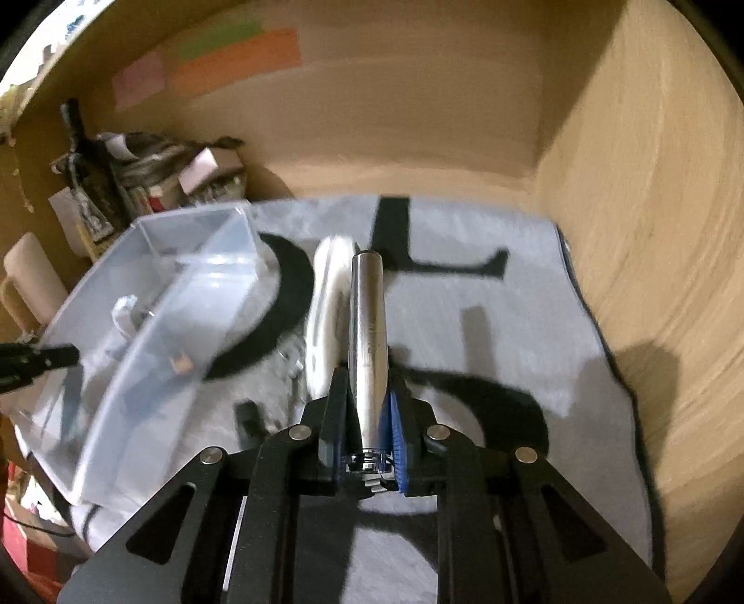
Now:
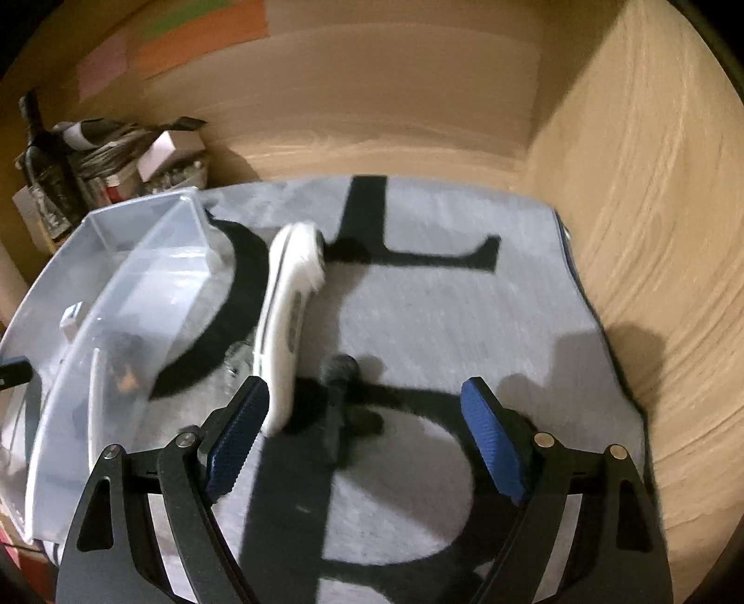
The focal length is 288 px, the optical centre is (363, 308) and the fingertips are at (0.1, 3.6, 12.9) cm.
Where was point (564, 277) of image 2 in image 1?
[564, 282]
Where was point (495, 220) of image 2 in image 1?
[504, 235]
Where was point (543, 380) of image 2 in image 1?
[544, 366]
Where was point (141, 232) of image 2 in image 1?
[187, 239]
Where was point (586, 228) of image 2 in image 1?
[583, 239]
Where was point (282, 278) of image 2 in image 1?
[328, 282]
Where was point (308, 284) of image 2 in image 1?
[348, 286]
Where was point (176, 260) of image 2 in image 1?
[225, 265]
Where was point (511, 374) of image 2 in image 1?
[517, 361]
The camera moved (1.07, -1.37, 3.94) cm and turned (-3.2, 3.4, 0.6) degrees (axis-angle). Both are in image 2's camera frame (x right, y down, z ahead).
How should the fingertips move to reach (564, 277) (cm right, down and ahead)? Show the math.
Match in image 1: (564, 282)
Lens distortion: too large to triangulate
Depth by eye ≈ 20.1 cm
Right of the camera ≈ 17.2 cm
Down from the camera ≈ -2.7 cm
From the fingertips = (right, down, depth) - fingertips = (17.2, -2.7, 20.1) - (0.1, 3.6, 12.9) = (17.1, -6.3, 7.2) cm
Is that point where the fingertips would close? no
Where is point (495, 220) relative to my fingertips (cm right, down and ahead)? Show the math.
Match in image 1: (504, 235)
Lens distortion: too large to triangulate
Depth by eye ≈ 24.5 cm
Right of the camera ≈ 12.6 cm
Down from the camera ≈ -8.4 cm
From the fingertips = (right, down, depth) - fingertips = (12.6, -8.4, 24.5) - (0.1, 3.6, 12.9) = (12.5, -12.0, 11.6) cm
Is that point where the fingertips would close? no
